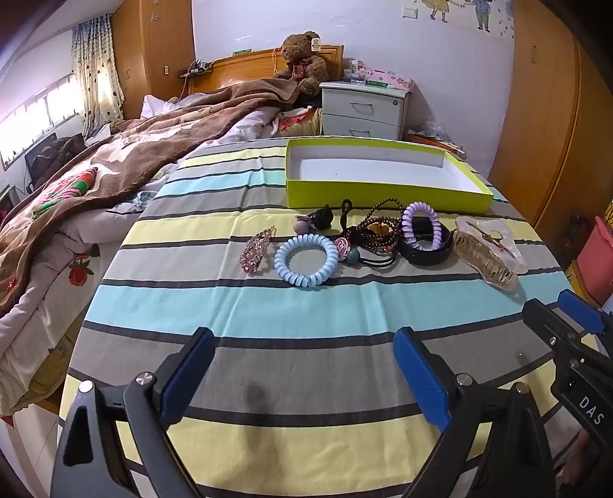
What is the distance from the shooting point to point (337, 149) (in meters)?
0.34

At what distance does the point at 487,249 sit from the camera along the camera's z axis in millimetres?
166

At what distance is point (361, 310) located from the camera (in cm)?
16.5

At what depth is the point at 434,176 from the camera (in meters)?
0.32

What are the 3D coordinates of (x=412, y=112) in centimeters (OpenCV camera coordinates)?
(66.5, -92.6, 111.0)

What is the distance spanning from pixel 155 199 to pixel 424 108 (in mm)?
1486

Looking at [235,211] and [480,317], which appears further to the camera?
[235,211]

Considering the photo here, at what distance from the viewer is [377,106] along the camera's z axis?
84.9 centimetres

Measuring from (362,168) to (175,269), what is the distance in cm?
28.1

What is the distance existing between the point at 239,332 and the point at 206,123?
3.274ft

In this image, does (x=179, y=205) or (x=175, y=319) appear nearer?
(x=175, y=319)

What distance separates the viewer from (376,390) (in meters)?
0.12

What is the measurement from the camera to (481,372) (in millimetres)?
121

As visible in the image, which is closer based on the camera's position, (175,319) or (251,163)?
(175,319)

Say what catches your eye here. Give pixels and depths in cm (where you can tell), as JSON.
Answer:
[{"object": "teddy bear", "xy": [302, 61], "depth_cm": 93.5}, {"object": "green box", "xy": [383, 195]}, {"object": "striped cloth", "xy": [345, 307], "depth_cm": 16.7}, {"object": "blue coil tie", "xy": [307, 260]}, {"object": "dark bead bracelets", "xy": [377, 231]}, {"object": "bed", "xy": [115, 161], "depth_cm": 64.0}]

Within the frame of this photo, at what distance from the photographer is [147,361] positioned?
0.437 feet

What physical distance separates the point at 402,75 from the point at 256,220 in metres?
1.46

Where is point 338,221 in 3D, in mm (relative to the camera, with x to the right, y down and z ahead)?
(36, -43, 235)
